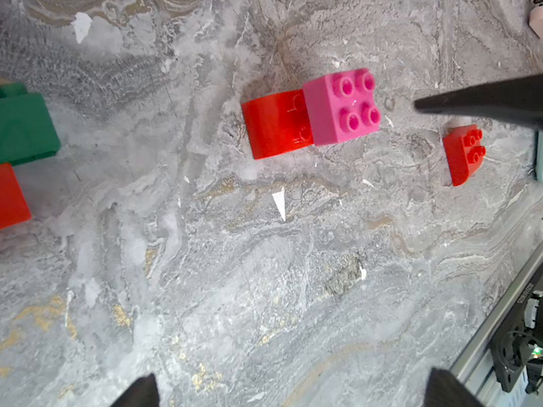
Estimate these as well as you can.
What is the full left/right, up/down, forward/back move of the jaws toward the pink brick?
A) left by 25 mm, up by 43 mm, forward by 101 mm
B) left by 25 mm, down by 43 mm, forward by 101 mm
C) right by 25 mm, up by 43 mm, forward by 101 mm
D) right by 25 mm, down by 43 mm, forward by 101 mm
C
